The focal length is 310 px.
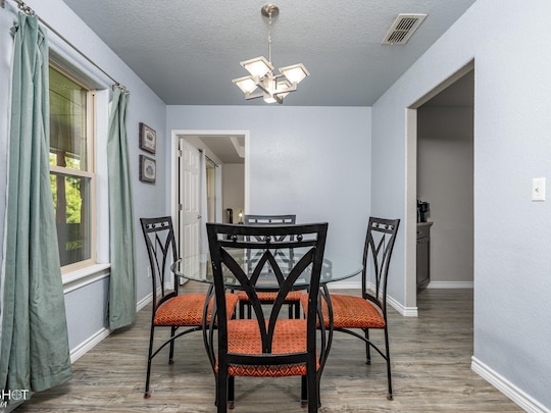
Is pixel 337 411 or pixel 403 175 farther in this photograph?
pixel 403 175

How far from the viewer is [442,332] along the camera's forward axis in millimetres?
2619

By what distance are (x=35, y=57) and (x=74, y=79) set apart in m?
0.69

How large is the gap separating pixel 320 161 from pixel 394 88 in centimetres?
119

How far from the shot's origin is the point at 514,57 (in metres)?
1.70

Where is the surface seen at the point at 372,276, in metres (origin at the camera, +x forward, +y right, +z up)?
(3.91, 1.22, -0.89)

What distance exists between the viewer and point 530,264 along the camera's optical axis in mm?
1588

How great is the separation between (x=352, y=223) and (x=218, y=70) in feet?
7.93

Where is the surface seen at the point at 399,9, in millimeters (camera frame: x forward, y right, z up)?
(2033, 807, 1283)

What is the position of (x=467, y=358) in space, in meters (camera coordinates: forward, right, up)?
(2.17, 1.34, -1.06)

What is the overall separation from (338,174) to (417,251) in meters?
1.32

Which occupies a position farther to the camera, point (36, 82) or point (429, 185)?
point (429, 185)

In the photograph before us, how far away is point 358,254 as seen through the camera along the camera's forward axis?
400 cm

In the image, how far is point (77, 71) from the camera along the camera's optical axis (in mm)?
2185

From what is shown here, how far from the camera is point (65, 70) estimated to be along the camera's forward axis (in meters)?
2.13

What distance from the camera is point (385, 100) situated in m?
3.57

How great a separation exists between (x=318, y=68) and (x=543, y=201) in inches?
81.3

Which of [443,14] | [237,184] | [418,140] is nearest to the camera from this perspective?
[443,14]

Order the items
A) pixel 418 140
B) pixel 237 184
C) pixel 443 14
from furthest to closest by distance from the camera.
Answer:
pixel 237 184, pixel 418 140, pixel 443 14

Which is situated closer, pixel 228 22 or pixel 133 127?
pixel 228 22

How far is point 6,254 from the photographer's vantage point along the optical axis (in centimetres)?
149

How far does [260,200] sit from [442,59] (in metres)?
2.42

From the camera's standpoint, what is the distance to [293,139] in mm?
3997
